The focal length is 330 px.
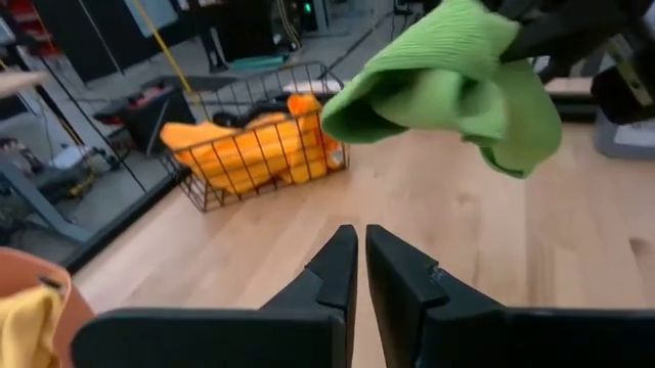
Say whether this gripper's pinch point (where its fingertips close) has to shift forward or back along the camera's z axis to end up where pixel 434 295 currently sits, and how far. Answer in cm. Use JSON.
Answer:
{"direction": "back", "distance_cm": 4.8}

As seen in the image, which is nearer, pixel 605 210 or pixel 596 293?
pixel 596 293

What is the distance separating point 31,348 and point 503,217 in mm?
508

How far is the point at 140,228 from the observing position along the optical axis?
1.696ft

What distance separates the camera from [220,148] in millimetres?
468

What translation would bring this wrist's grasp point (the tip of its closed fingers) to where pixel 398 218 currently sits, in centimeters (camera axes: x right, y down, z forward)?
(8.1, 2.2, 33.1)

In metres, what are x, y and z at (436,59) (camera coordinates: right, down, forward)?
(0.059, -0.071, 0.183)

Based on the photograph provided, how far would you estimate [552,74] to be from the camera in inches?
9.17

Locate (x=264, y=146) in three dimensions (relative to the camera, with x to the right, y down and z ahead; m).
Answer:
(-0.094, -0.058, 0.475)

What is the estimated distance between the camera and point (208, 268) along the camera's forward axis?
424mm

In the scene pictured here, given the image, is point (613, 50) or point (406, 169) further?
point (406, 169)

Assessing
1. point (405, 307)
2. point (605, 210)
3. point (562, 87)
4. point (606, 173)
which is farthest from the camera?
point (562, 87)

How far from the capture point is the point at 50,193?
2247 mm

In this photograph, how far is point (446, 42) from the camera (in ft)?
0.60

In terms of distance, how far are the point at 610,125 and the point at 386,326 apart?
1.745ft

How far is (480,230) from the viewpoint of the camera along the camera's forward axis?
1.313 ft

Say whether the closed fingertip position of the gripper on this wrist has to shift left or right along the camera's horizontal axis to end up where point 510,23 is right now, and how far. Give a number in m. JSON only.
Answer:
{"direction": "right", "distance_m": 0.097}

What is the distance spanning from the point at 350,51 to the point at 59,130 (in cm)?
301.3

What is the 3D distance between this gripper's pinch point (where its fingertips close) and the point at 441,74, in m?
0.12

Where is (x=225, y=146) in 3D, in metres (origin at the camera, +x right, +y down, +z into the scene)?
(-0.148, -0.058, 0.469)

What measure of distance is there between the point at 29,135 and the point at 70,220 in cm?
143.8

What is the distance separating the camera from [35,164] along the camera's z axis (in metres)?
2.48

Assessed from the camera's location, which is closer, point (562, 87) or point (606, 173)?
point (606, 173)

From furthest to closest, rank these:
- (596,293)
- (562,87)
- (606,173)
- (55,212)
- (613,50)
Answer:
(55,212), (562,87), (606,173), (596,293), (613,50)

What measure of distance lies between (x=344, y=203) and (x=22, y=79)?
1889 mm

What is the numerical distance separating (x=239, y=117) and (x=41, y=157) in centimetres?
282.5

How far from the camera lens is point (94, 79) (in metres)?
4.28
